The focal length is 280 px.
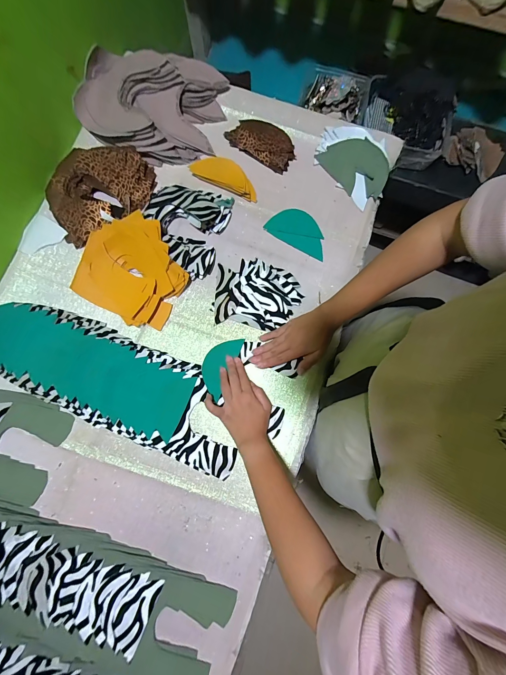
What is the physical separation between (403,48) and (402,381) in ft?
3.38

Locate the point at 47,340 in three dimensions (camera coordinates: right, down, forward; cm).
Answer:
(-35.3, 0.6, 48.6)

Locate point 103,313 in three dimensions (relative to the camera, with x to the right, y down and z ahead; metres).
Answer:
(-0.272, -0.045, 0.515)

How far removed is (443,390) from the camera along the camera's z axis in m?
0.21

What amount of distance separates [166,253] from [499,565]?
1.703ft

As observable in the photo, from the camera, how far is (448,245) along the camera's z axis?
0.33 metres

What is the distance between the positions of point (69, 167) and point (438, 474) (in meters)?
0.71

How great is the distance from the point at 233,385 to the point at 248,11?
1069 mm

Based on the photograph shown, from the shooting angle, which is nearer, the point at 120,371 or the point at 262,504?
the point at 262,504

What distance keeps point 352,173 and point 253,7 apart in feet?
2.24

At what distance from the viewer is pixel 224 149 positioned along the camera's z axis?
0.57 meters

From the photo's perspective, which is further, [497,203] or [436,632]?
[497,203]

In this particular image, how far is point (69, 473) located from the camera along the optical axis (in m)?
0.47

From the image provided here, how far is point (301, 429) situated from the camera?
48.2 centimetres

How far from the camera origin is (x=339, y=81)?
0.66 metres

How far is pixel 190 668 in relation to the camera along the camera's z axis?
1.355 feet

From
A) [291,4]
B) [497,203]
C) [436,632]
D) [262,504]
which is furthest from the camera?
[291,4]

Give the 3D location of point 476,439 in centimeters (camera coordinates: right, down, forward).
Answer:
(15.2, 6.9, 18.7)

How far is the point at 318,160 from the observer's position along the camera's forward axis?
56.3 cm

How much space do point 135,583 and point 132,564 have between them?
25 millimetres

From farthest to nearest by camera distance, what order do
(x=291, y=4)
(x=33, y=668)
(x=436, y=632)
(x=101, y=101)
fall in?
(x=291, y=4) > (x=101, y=101) > (x=33, y=668) > (x=436, y=632)

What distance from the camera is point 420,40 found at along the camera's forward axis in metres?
0.75

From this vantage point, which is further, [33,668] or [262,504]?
[33,668]
